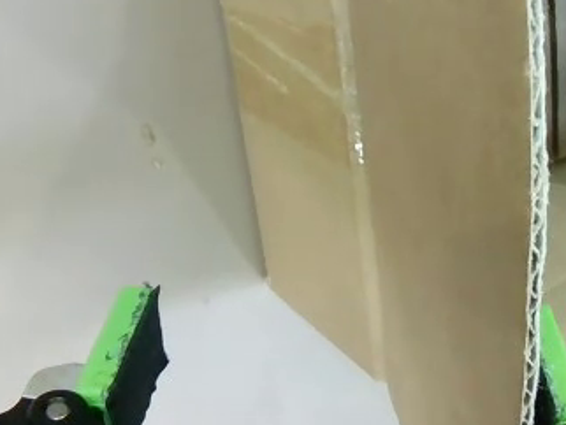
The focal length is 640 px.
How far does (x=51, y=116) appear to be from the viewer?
256mm

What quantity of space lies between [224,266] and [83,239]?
0.241ft

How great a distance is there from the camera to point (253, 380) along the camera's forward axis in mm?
353

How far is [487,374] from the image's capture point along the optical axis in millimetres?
116

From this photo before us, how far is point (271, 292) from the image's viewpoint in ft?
1.107

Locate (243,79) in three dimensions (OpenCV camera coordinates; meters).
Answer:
(-0.017, -0.058, 0.274)

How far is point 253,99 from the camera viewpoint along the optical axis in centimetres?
26.4

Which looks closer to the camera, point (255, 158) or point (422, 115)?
point (422, 115)

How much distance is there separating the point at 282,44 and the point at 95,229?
13.1 centimetres

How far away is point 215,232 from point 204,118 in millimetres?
57

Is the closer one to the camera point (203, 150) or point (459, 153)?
point (459, 153)

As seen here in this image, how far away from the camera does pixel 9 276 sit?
0.268 metres

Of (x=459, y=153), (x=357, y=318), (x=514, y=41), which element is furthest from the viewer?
(x=357, y=318)

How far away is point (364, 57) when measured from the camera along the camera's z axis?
143mm

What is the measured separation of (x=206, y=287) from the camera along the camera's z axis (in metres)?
0.318

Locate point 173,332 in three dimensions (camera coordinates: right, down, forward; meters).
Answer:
(-0.056, 0.062, 0.318)

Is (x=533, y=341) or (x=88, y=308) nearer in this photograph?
(x=533, y=341)

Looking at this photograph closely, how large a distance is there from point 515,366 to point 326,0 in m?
0.101

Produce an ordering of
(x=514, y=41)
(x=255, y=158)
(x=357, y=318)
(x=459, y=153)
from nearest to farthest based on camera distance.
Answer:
(x=514, y=41) < (x=459, y=153) < (x=357, y=318) < (x=255, y=158)

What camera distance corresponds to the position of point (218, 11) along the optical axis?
10.83 inches

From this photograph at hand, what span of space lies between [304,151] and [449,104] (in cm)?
10.6

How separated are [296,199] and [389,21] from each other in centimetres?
12.2

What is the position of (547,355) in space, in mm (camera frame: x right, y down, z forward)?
(50, 28, 112)
